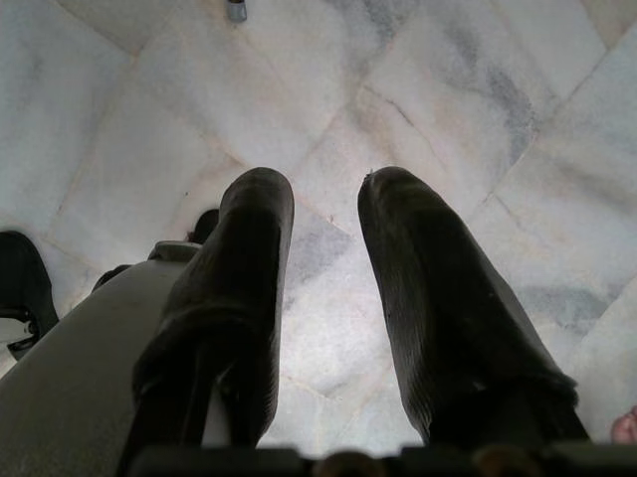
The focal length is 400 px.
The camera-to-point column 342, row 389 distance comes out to 698 mm.
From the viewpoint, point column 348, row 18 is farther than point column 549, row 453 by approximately 563 mm.
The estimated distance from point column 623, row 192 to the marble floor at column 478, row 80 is 342 mm.
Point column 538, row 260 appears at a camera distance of 722 mm.
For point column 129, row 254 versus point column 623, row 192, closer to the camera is point column 129, row 254.
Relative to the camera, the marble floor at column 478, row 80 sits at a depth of 663 mm.
